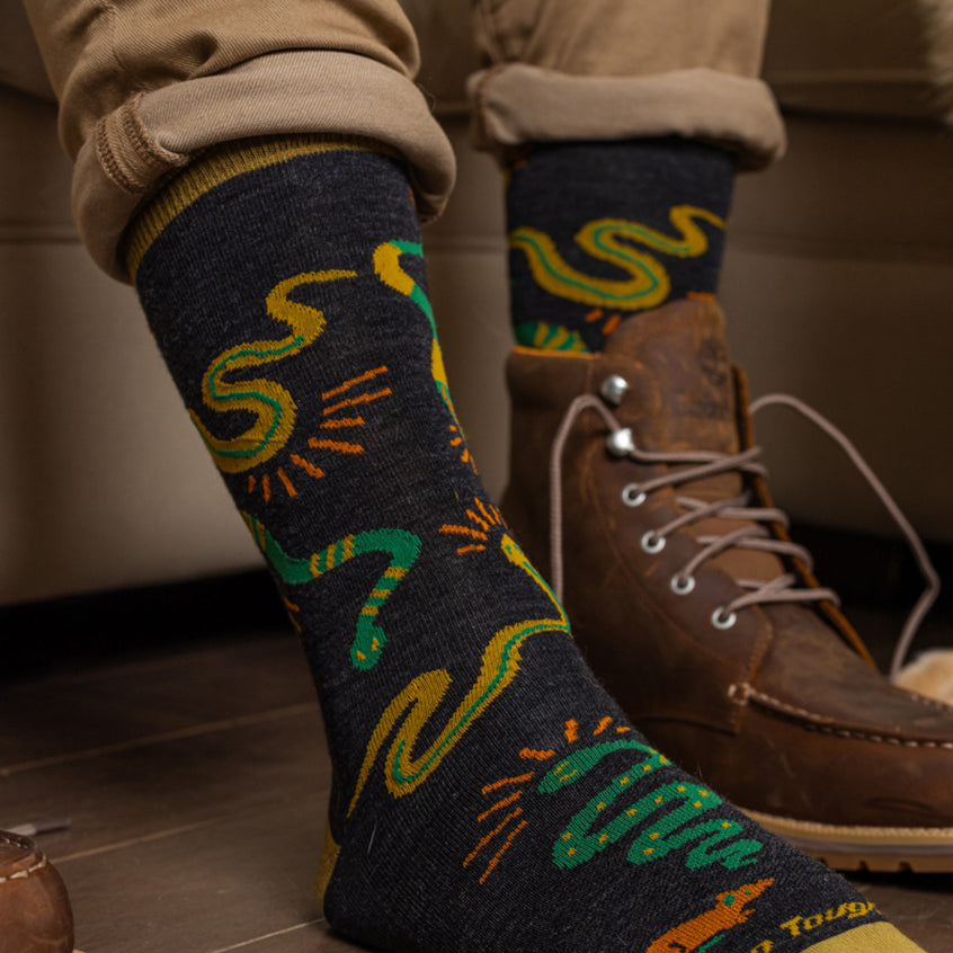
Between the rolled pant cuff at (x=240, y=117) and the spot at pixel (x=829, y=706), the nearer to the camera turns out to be the rolled pant cuff at (x=240, y=117).
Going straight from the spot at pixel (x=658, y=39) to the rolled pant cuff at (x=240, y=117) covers 25.6 cm.
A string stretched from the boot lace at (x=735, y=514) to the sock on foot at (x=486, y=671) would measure 21.3 cm.
